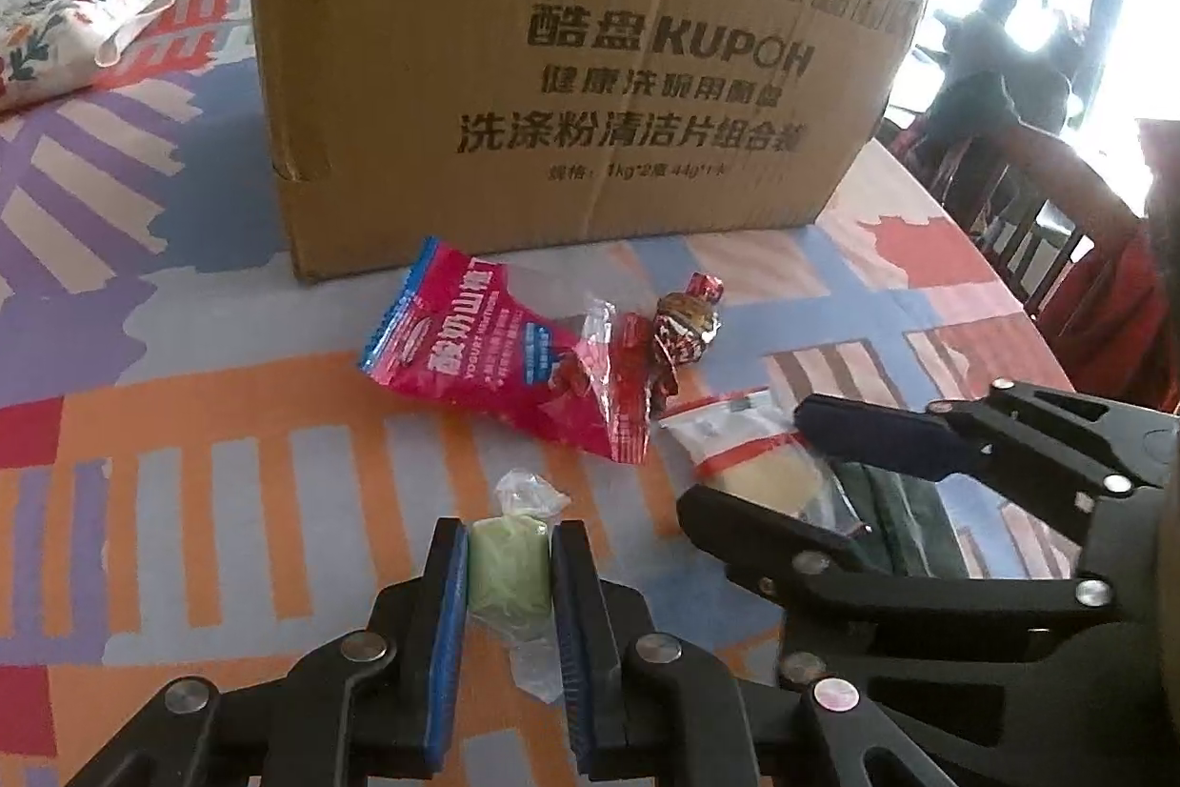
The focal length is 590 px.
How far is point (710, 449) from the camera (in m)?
0.16
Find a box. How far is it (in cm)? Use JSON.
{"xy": [529, 23], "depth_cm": 12.7}
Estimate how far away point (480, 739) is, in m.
0.12
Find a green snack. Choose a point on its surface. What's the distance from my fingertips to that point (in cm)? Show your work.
Where the fingertips would meet: at (507, 542), depth ≈ 13.1 cm
Green snack: at (508, 548), depth ≈ 11.8 cm
Forward = object depth - fingertip depth = 11.8 - 13.1 = -1.3 cm
Right of the fingertips ≈ 0.0 cm
Down from the fingertips ≈ -0.2 cm
Straight-line distance = sqrt(forward^2 + right^2 + down^2) = sqrt((-1.3)^2 + 0.0^2 + (-0.2)^2) = 1.3 cm
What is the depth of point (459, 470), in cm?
15.4
